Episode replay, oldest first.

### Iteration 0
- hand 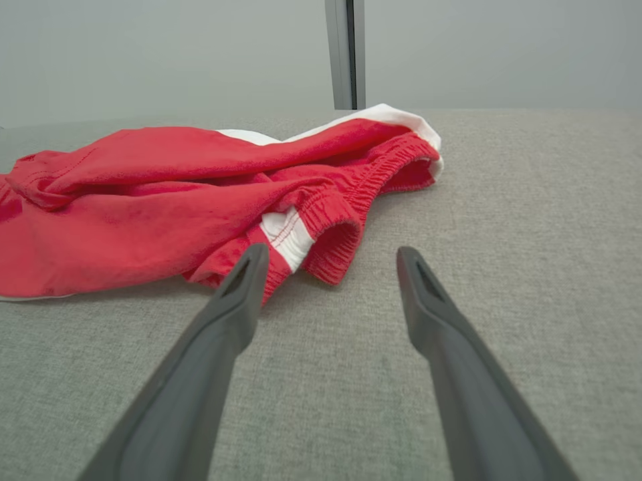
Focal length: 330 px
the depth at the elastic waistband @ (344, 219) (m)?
around 0.144 m
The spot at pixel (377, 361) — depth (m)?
around 0.141 m
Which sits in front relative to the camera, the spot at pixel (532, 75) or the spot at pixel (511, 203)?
the spot at pixel (511, 203)

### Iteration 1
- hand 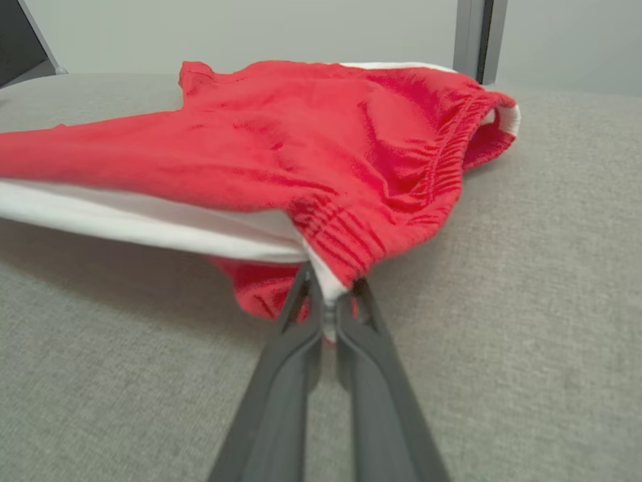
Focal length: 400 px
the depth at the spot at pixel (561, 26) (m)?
around 0.517 m
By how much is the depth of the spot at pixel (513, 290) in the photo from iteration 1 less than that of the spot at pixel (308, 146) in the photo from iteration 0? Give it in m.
0.063 m
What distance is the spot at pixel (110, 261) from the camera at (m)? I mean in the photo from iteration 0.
around 0.172 m
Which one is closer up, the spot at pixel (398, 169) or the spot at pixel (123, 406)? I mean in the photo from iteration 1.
the spot at pixel (123, 406)
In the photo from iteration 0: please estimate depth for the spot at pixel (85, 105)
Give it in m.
around 0.793 m
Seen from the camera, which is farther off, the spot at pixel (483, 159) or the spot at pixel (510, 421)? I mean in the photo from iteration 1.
the spot at pixel (483, 159)
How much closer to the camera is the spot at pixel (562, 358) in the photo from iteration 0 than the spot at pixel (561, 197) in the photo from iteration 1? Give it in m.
0.069 m
